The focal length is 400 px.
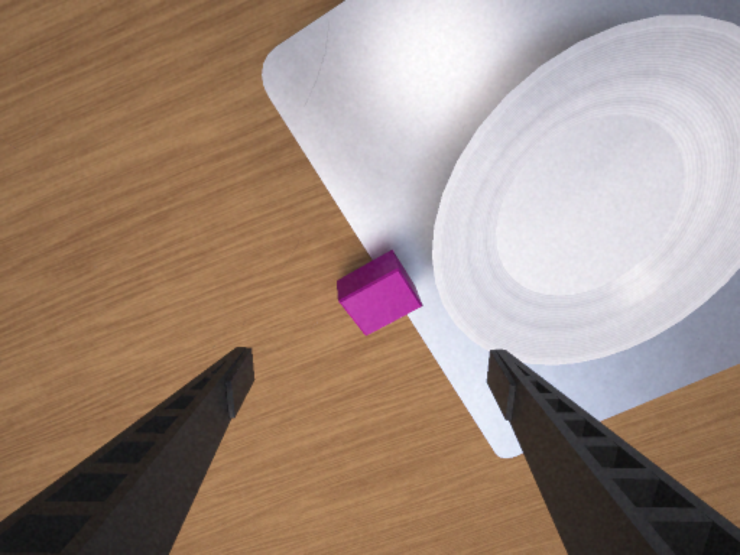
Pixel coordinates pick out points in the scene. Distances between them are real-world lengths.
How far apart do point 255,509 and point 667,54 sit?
1.304ft

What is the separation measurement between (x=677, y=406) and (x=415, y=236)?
0.918 feet

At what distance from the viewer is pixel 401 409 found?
0.951 ft

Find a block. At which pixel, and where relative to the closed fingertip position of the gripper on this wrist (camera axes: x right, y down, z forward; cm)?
(377, 294), offset (0.4, -2.7, 4.5)

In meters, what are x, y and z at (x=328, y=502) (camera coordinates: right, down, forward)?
(-0.035, 0.191, 0.340)

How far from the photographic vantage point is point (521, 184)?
0.20m

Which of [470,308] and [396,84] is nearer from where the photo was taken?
[396,84]

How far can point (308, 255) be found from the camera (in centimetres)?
21.7

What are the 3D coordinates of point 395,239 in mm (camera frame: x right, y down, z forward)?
(14, -21, 215)

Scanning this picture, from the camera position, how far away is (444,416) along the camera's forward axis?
0.30 meters

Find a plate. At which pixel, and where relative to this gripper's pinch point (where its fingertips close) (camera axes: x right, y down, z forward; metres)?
[599, 195], offset (0.120, -0.078, 0.050)

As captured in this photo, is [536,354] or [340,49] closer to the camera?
[340,49]

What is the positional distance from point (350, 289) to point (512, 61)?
0.13 meters

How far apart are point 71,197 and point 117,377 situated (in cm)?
11.6

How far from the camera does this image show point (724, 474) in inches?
15.35

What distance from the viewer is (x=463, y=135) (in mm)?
191

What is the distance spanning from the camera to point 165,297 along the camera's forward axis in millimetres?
221

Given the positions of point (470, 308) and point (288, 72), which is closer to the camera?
point (288, 72)

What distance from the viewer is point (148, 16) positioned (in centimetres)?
15.6
